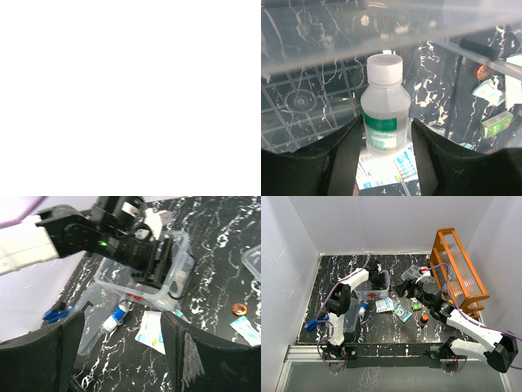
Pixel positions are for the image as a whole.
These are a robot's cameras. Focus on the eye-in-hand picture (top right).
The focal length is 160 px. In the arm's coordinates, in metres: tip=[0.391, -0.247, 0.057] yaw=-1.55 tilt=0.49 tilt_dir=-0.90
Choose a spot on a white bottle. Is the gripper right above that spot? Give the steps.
White bottle: pixel (383, 110)
Spot straight below the gripper: (386, 119)
Error right in the picture ≈ -0.006 m
Error up in the picture ≈ 0.018 m
Picture right, in the arm's axes = (cos(yaw), sin(yaw)) = (cos(-1.55), sin(-1.55)) = (0.021, -1.000)
Picture up, in the arm's axes = (-sin(yaw), cos(yaw)) = (1.000, 0.021)
Move = error right × picture right + error up × picture up = -0.006 × (0.021, -1.000) + 0.018 × (1.000, 0.021) = (0.018, 0.006) m
Target = tip + move = (0.391, -0.247) + (0.018, 0.006) = (0.409, -0.241) m
Distance to move = √(0.018² + 0.006²) = 0.019 m
Lined up (within 0.02 m)? 0.019 < 0.02, so yes
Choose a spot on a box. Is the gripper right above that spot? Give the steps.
Box: pixel (322, 40)
Spot straight below the gripper: (386, 119)
Error right in the picture ≈ -0.040 m
Error up in the picture ≈ 0.068 m
Picture right, in the arm's axes = (cos(yaw), sin(yaw)) = (cos(-1.55), sin(-1.55)) = (0.021, -1.000)
Picture up, in the arm's axes = (-sin(yaw), cos(yaw)) = (1.000, 0.021)
Move = error right × picture right + error up × picture up = -0.040 × (0.021, -1.000) + 0.068 × (1.000, 0.021) = (0.067, 0.041) m
Target = tip + move = (0.391, -0.247) + (0.067, 0.041) = (0.458, -0.206) m
Distance to move = √(0.067² + 0.041²) = 0.079 m
Lined up (within 0.02 m)? 0.079 ≥ 0.02, so no
